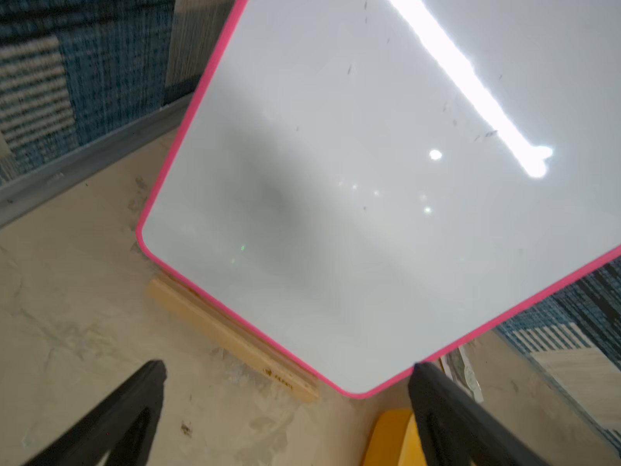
Q1. what is distance of the wooden strip at (230, 335) to the camera
(Unit: millimeters)
A1. 237 millimetres

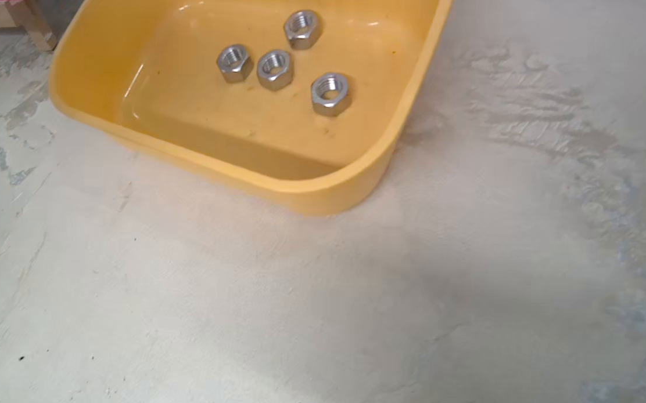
Q2. what is distance of the point at (17, 209) to the camera
(Unit: millimeters)
A2. 295 millimetres

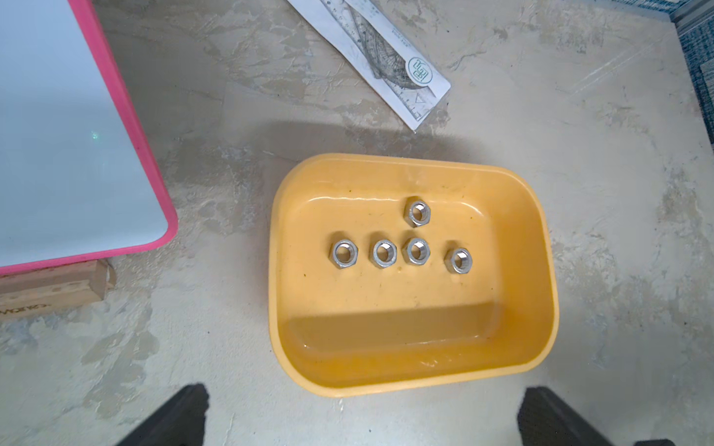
Q3. what is distance of the shallow yellow-orange plastic storage box at (398, 332) to the camera
(Unit: millimeters)
A3. 302 millimetres

